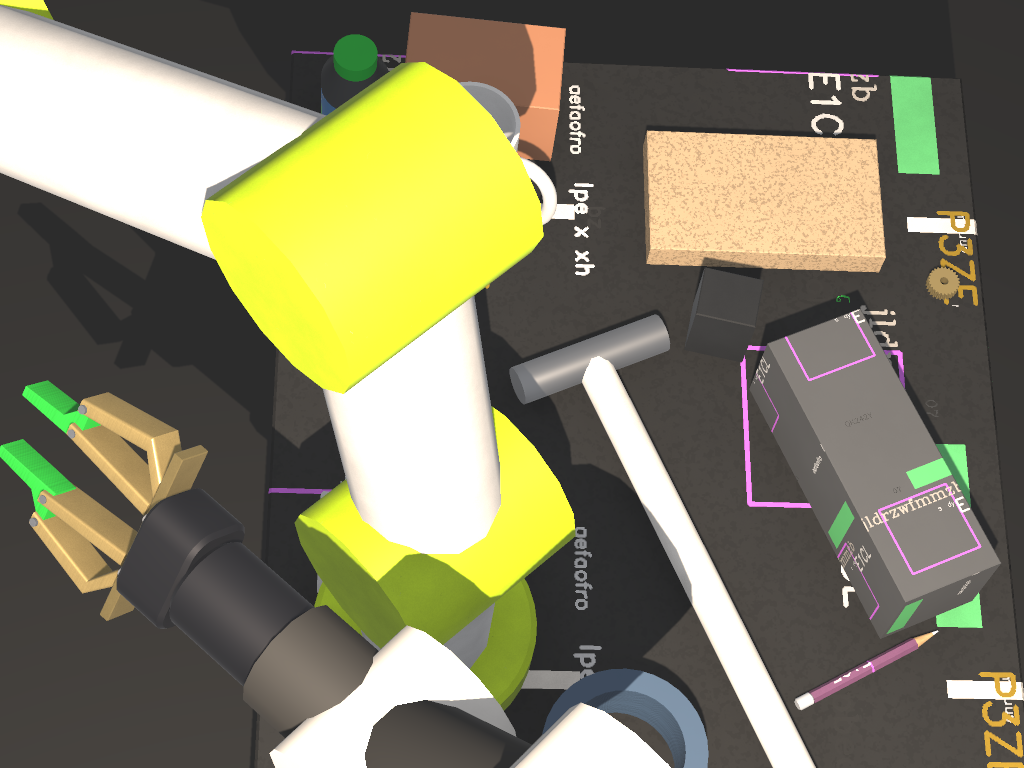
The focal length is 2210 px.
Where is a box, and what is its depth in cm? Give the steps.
Pixel: (872, 473)
Edges: (799, 331), (946, 611)
Span in the image = sqrt((946 - 799)^2 + (611 - 331)^2) = 316 px
Physical span: about 20.8 cm
Distance from the camera = focal length * physical span / span in the image = 2210 * 20.8 / 316 = 145.5 cm
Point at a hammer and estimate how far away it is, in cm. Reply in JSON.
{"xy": [667, 514], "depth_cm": 146.8}
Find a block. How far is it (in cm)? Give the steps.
Pixel: (724, 314)
Edges: (692, 308), (755, 322)
Span in the image = sqrt((755 - 692)^2 + (322 - 308)^2) = 65 px
Physical span: about 4.4 cm
Distance from the camera = focal length * physical span / span in the image = 2210 * 4.4 / 65 = 149.6 cm
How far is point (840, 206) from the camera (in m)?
1.58
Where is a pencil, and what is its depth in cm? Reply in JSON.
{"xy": [861, 671], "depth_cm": 144.9}
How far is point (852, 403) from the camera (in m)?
1.46
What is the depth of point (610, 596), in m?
1.47
